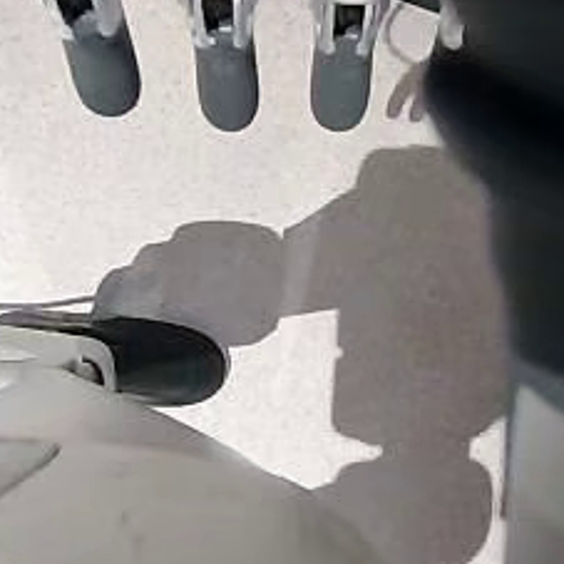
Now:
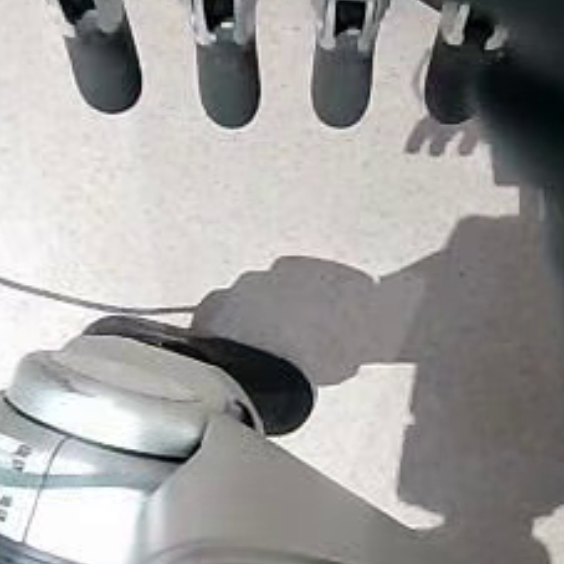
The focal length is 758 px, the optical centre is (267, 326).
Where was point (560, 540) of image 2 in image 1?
[497, 449]
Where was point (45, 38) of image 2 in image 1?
out of view
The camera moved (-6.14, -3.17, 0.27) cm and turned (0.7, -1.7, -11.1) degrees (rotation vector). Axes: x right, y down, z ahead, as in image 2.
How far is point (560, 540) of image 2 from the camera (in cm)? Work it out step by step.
In image 1: (497, 449)
Lens distortion: small
Without the rotation = (497, 449) rotated by (-0.7, 1.7, 11.1) degrees = (493, 504)
Parallax in x = 493 − 560 = -67 px
Pixels from centre = 493 − 267 = 226 px
Depth = (focal length × move right − pixels from centre × move ahead) ÷ parallax = (758 × (-6.14) − 226 × 0.27) ÷ (-67) = (-4654.12 − 61.02) ÷ (-67) = -4715.14 ÷ (-67) = 70.4 cm
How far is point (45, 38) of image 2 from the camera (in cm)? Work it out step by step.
In image 1: out of view, so can't triangulate
Depth by eye ≈ 57.8 cm
